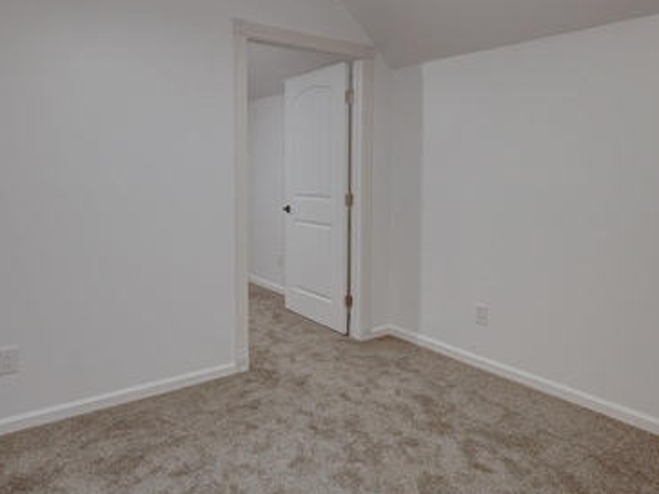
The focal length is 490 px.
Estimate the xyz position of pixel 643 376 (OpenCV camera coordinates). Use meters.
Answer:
(1.55, 0.63, 2.46)

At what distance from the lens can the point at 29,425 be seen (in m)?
2.44

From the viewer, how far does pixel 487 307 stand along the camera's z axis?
3.14 meters

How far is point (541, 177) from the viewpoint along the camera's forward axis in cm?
278

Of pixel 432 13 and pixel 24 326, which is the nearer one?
pixel 24 326

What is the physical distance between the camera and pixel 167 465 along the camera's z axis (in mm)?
2142

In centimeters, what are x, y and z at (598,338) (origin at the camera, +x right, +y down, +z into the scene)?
(142, 47, 262)

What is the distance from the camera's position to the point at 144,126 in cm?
260

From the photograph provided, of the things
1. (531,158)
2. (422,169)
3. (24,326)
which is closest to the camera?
(24,326)

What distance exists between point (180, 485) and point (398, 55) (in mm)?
2894

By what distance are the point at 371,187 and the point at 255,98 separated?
2.29 meters

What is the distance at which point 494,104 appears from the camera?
2.97 m

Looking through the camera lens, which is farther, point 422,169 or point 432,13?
point 422,169

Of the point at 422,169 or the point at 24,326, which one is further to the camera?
the point at 422,169

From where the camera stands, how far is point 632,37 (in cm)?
231

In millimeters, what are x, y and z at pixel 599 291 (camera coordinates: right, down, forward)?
(1424, 224, 2592)

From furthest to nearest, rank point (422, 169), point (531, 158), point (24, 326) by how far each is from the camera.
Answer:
point (422, 169)
point (531, 158)
point (24, 326)

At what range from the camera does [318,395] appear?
9.20 ft

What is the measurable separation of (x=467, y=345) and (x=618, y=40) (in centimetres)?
199

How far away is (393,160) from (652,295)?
74.4 inches

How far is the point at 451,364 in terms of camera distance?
3.28m

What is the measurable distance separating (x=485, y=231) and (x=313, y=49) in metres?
1.64

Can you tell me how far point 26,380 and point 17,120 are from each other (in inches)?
48.9
